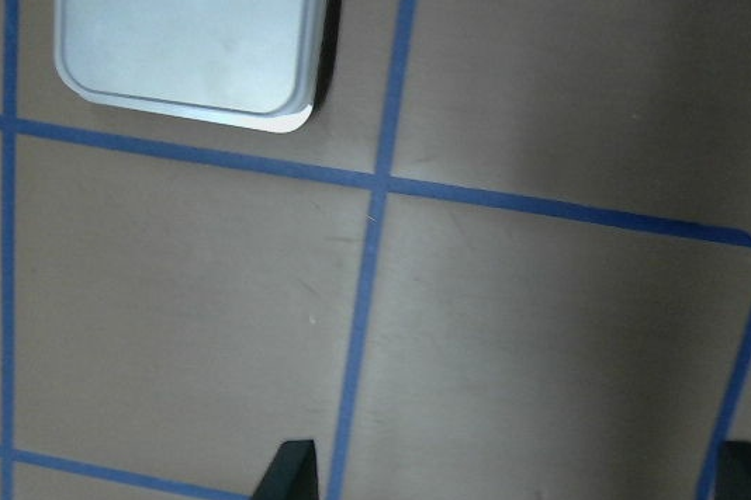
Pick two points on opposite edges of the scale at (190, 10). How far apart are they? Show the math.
Physical size ≈ 17.5 cm
Edge pixels: (55, 21), (336, 21)
Apparent size = 336 − 55 = 281 px
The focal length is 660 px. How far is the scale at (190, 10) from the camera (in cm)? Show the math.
Distance from the camera = focal length × physical size ÷ apparent size = 660 × 17.5 ÷ 281 = 41.1 cm
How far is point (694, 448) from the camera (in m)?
0.452
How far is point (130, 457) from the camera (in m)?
0.480
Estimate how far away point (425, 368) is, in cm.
45.3
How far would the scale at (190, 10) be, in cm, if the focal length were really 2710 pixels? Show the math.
Distance from the camera = focal length × physical size ÷ apparent size = 2710 × 17.5 ÷ 281 = 168.8 cm
